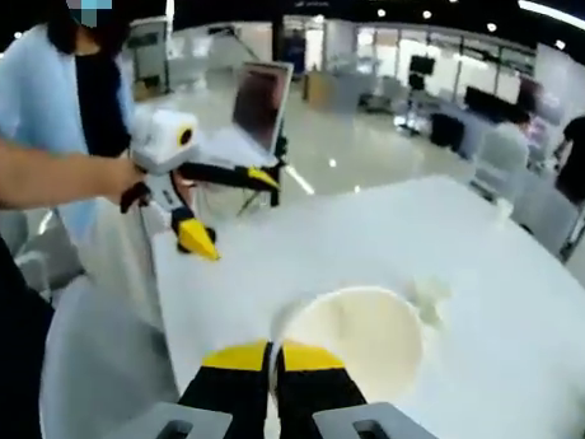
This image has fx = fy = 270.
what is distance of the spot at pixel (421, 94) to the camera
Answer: 470.0 centimetres
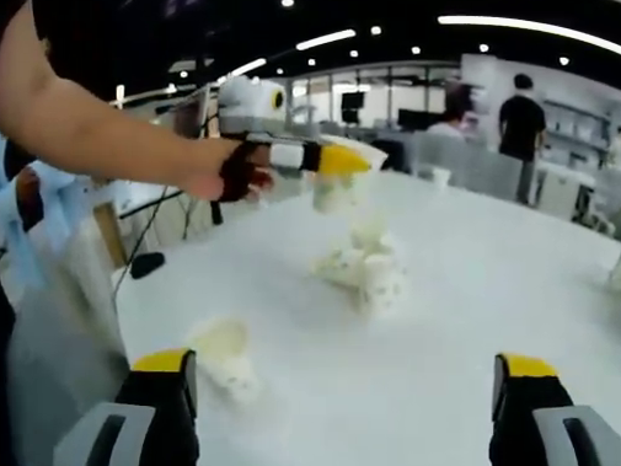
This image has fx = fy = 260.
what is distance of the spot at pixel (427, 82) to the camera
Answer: 452.8 centimetres
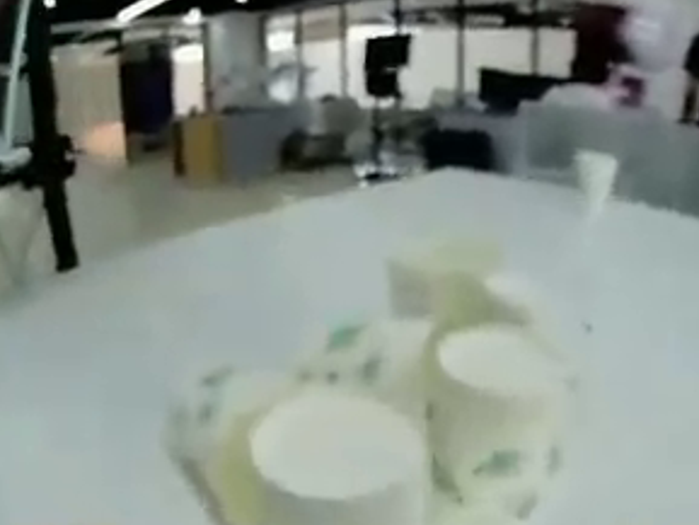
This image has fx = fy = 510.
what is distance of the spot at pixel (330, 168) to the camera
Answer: 572.7 centimetres
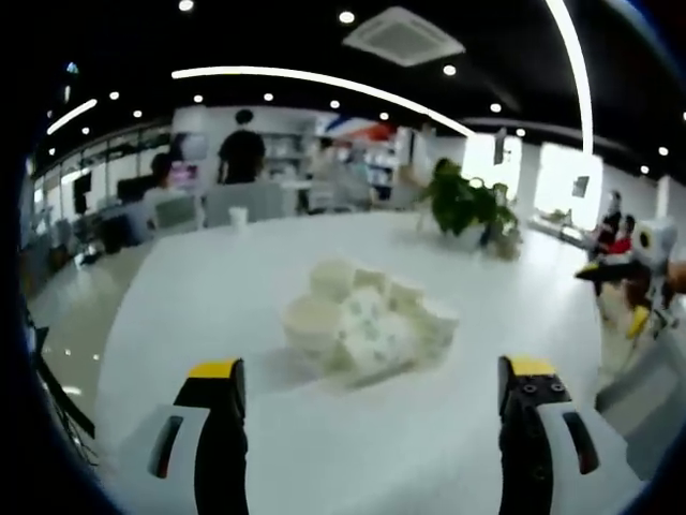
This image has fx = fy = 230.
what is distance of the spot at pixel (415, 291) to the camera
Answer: 32.4 centimetres
